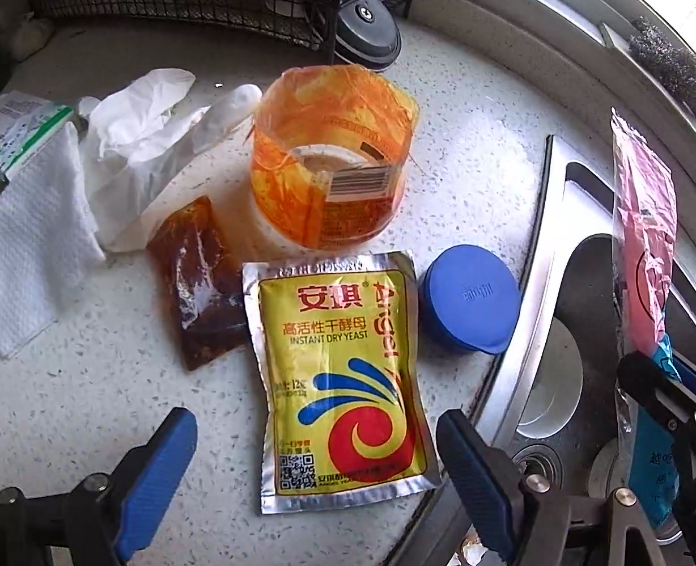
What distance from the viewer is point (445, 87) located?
0.637ft

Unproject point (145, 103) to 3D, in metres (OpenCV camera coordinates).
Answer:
(-0.103, -0.098, 0.142)

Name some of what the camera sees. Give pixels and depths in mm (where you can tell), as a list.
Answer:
- orange plastic tub wrapper (337,161)
- yellow instant dry yeast packet (337,365): 122 mm
- small medicine box (14,132)
- brown sauce sachet (201,297): 125 mm
- white glove (150,127): 142 mm
- paper towel (31,252)

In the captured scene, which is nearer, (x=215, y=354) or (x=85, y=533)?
(x=85, y=533)

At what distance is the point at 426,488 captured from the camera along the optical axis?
113 mm

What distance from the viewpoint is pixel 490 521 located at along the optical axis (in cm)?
6.4

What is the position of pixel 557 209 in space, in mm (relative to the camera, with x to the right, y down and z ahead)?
(121, -44, 170)

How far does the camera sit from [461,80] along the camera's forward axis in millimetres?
201

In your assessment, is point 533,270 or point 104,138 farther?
point 533,270

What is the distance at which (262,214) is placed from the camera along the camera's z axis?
0.140 meters

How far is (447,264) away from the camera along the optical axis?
135mm

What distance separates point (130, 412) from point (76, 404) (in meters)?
0.027

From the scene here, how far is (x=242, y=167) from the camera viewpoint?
14.9 cm

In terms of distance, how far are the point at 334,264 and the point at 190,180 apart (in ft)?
0.255

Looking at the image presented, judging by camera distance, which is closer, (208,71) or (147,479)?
(147,479)

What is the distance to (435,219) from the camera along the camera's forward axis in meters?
0.156

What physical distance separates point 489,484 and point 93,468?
0.459 feet

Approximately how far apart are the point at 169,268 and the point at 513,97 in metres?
0.248
